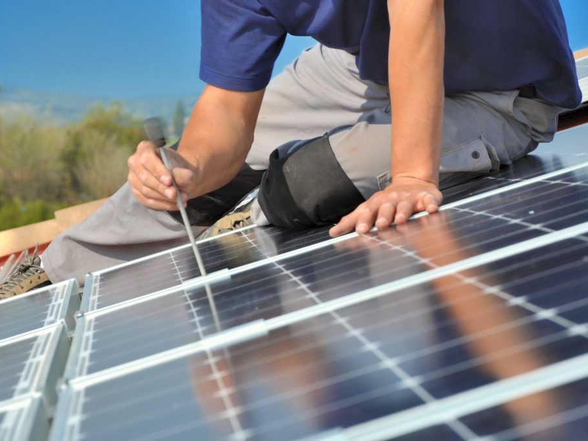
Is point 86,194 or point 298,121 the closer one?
point 298,121

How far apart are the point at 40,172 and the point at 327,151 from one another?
60.5 feet

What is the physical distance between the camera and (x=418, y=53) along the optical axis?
207 cm

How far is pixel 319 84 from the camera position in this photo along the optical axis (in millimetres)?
3102

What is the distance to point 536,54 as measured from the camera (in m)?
2.55

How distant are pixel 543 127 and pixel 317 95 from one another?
929mm

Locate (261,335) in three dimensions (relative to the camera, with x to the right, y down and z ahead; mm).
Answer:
(-55, 194, 1238)

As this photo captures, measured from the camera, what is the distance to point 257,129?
3331 millimetres

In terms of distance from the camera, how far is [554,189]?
187 centimetres

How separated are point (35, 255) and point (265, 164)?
1057 mm

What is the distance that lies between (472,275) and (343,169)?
1.23m

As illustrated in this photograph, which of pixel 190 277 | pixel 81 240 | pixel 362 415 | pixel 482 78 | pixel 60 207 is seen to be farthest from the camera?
pixel 60 207

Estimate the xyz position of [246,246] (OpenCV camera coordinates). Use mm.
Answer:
(-151, 82, 2335)

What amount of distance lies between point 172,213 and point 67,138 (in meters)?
18.5

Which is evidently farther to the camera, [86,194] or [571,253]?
[86,194]

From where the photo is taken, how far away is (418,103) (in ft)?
6.75

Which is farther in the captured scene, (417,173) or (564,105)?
(564,105)

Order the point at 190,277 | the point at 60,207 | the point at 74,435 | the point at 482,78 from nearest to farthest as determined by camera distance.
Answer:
1. the point at 74,435
2. the point at 190,277
3. the point at 482,78
4. the point at 60,207

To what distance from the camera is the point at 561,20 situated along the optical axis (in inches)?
106

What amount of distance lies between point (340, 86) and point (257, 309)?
1767 mm

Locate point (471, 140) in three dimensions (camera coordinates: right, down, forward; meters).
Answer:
(0.60, -0.27, 2.49)

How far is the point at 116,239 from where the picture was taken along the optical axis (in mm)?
3011

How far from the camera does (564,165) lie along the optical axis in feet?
7.43
